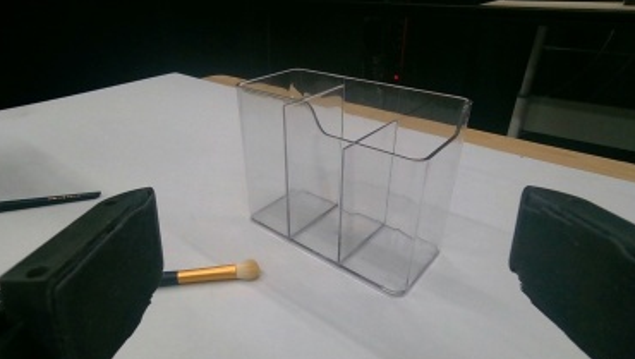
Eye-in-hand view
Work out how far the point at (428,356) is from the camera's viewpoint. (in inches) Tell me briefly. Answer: The point at (428,356) has a depth from the camera of 7.2 inches.
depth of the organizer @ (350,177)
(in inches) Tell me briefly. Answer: The organizer @ (350,177) appears at a camera distance of 7.8 inches.
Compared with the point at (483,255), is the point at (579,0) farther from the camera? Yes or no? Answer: yes
